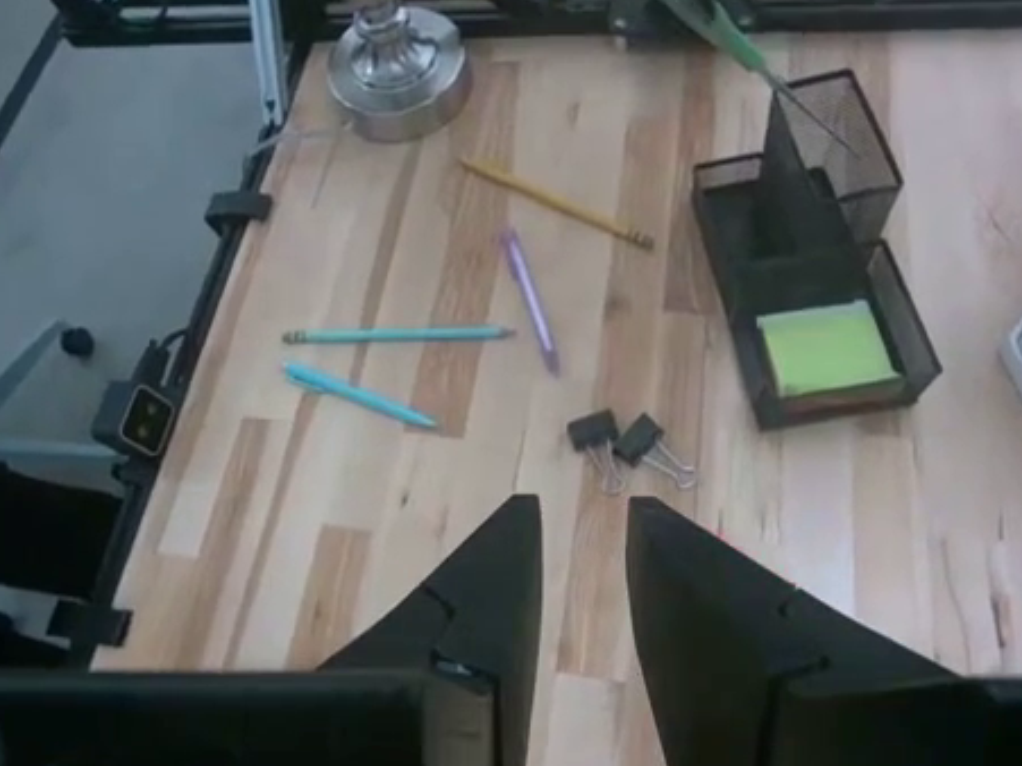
Prompt: Measuring x from the photo's centre, increasing to the left, is the black organizer near (x=796, y=200)'s horizontal error positive or negative?
Response: negative

Prompt: If a printed copy of the photo were rotated by 180 degrees twice, where would the black organizer near (x=796, y=200) be, right or left?
Response: right

